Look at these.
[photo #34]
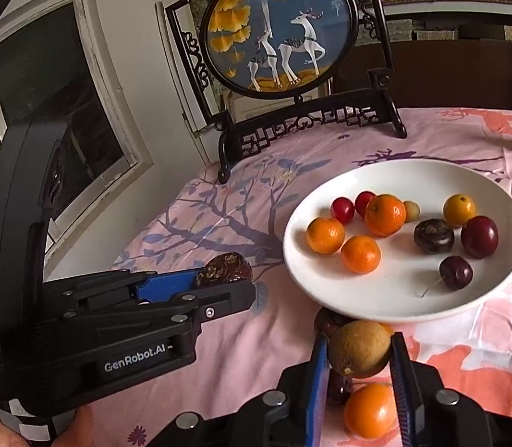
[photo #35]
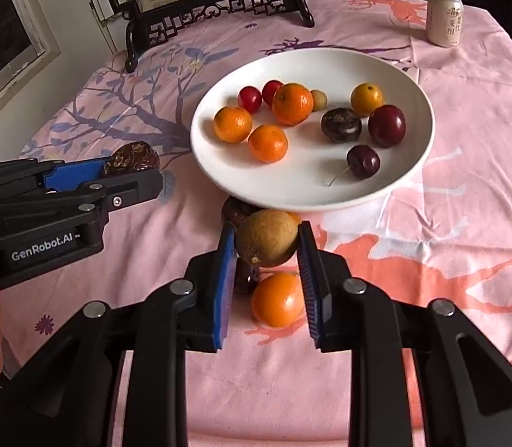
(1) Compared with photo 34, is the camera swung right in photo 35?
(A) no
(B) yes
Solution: (B) yes
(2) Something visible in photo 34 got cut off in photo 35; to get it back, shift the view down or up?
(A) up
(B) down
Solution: (A) up
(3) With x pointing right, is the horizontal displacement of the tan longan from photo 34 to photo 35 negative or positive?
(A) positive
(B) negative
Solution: (B) negative
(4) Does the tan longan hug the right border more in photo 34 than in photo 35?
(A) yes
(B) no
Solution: (A) yes
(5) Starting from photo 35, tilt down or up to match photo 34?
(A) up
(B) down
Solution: (A) up
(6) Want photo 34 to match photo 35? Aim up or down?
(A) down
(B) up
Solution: (A) down
